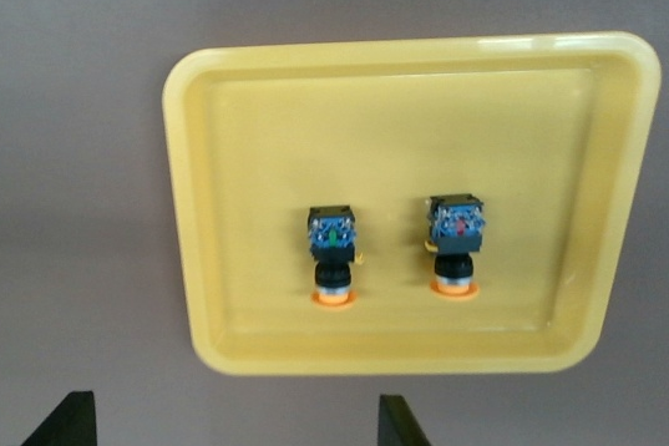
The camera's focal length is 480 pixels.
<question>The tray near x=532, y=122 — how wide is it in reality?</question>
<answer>332 mm</answer>
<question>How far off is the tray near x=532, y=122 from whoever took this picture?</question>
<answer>353 mm</answer>
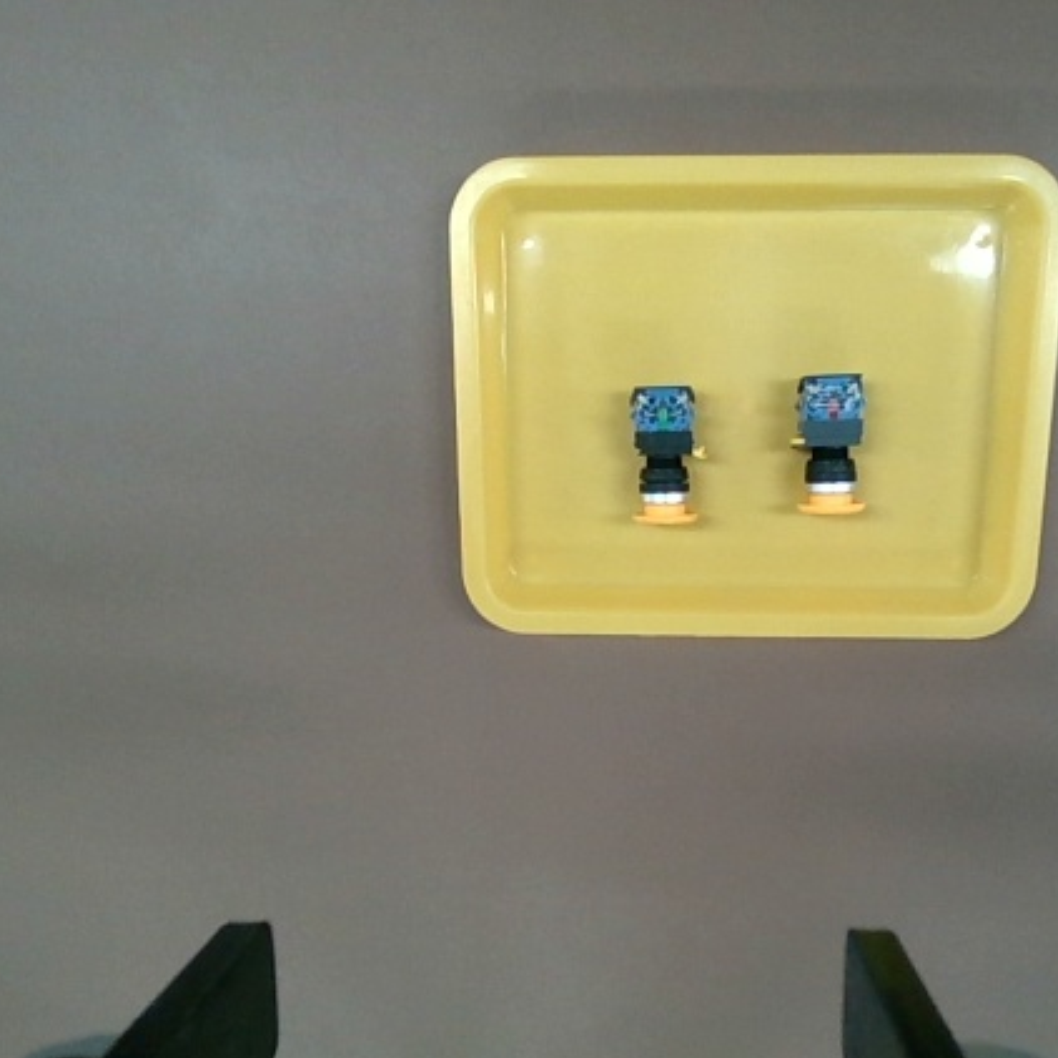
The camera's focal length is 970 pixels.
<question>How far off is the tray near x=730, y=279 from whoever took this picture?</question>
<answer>554 mm</answer>
